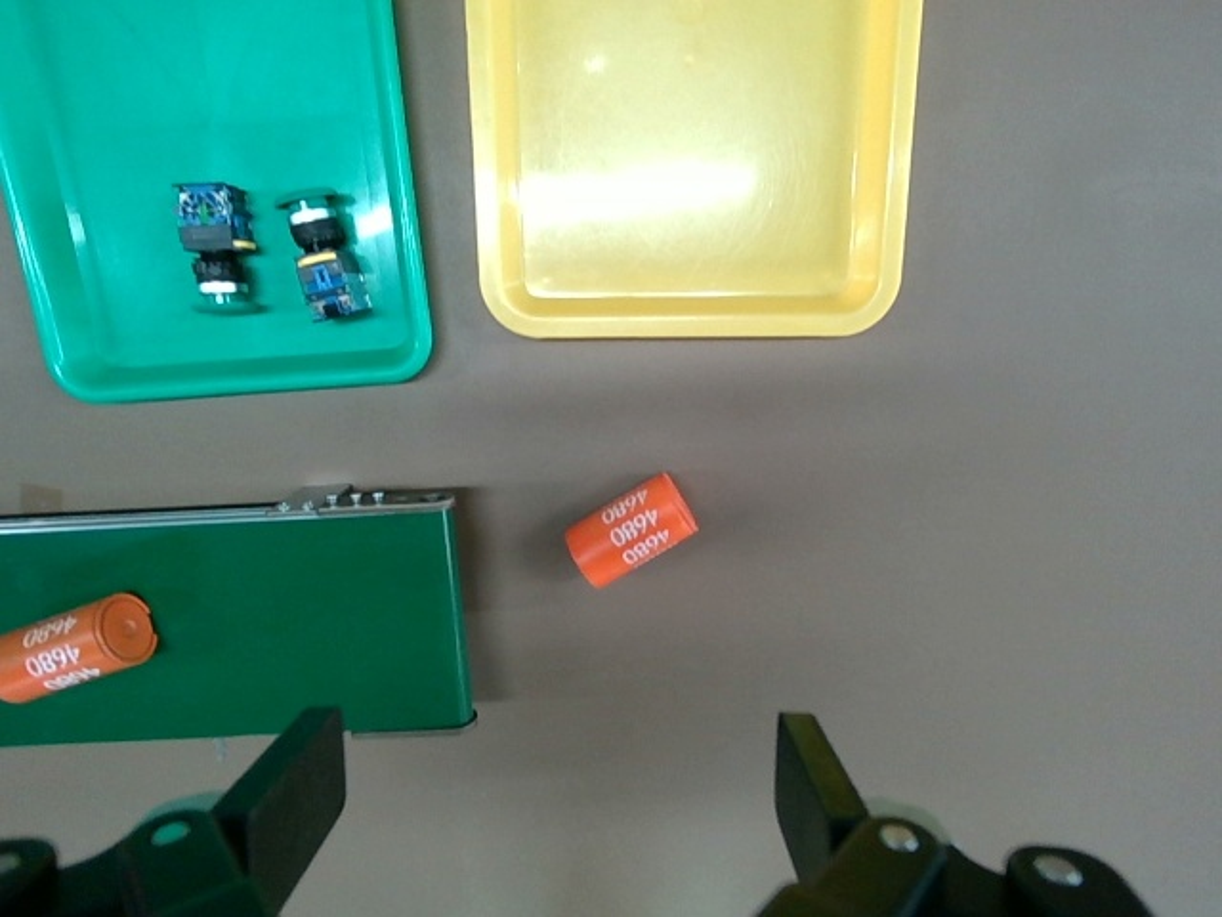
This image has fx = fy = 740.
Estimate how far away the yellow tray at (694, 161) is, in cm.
45.7
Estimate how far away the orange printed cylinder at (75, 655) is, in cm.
45.9
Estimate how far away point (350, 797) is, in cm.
57.6
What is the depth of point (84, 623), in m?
0.45
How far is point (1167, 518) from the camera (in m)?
0.52
